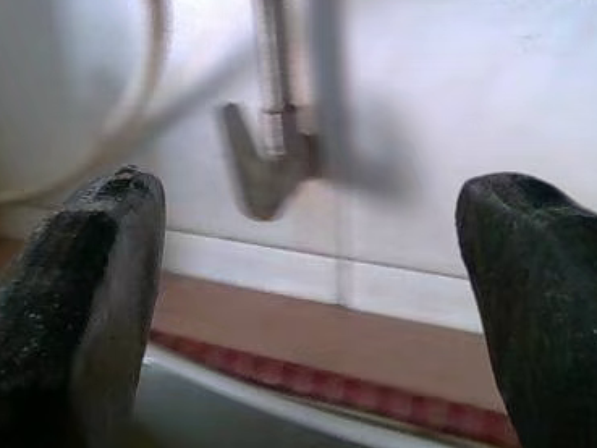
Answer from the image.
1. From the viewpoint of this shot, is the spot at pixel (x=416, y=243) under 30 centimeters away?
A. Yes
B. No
B
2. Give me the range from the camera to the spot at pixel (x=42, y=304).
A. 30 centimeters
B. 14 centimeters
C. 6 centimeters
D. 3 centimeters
C
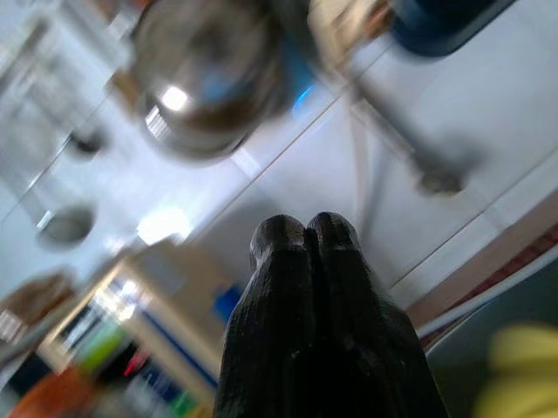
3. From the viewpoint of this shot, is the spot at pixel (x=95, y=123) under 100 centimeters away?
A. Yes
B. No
A
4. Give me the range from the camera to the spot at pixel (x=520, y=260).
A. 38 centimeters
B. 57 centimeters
A
